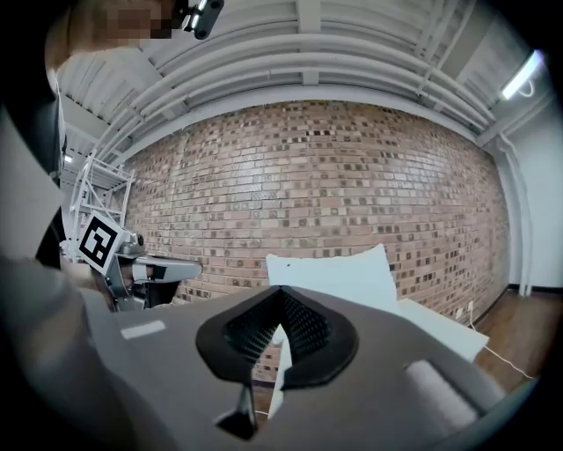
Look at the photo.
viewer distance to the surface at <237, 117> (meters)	0.974
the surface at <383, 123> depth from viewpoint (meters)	0.804
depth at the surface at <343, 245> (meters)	0.725
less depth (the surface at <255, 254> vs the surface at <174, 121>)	surface at <255, 254>
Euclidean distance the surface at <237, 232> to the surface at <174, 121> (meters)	1.713
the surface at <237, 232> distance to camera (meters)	0.813
